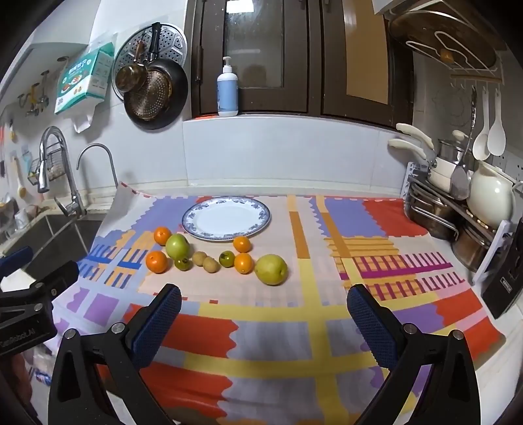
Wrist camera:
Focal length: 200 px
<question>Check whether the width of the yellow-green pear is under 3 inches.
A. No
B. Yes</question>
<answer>B.</answer>
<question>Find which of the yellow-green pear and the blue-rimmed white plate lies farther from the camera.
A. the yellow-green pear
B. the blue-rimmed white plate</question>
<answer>B.</answer>
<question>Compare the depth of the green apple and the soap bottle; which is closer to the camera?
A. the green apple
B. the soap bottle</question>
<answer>A.</answer>
